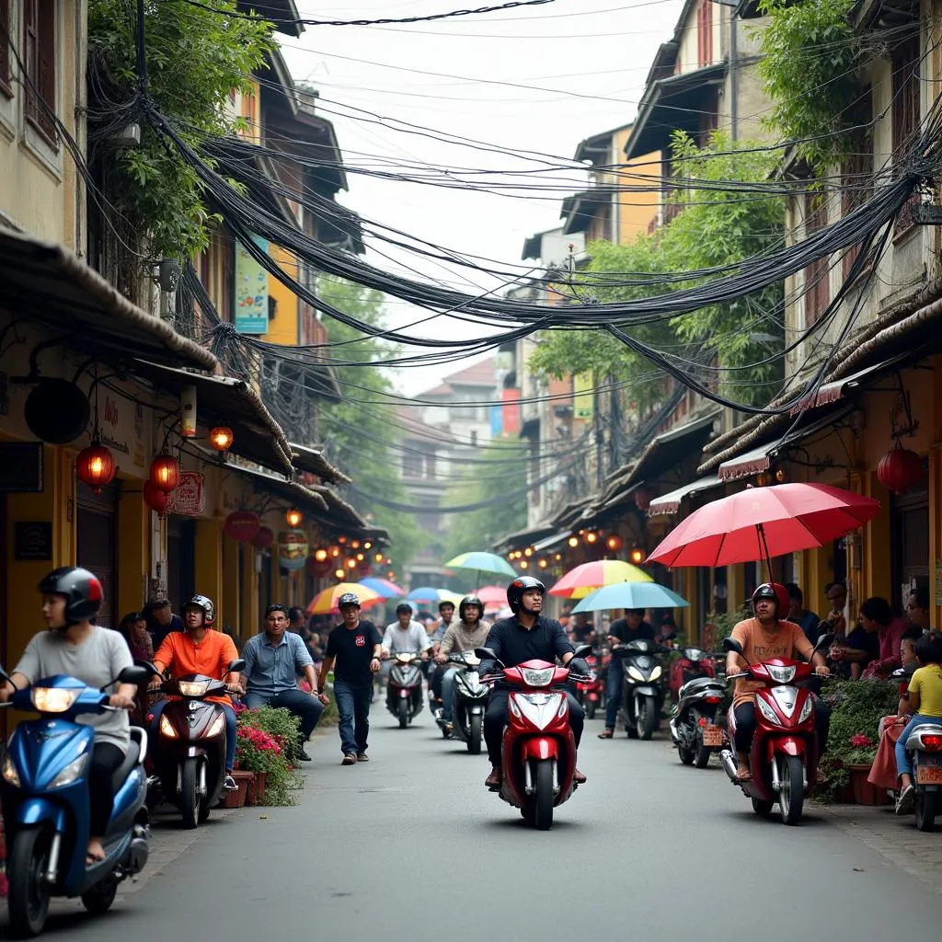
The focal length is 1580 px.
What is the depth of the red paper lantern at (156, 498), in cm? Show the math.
Edges: (143, 490), (169, 507)
True span ≈ 31.3 cm
Span in the image = √((169 - 143)² + (507 - 490)²) = 31 px
Depth = focal length · true span / span in the image = 1580 · 31.3 / 31 = 1595.3 cm
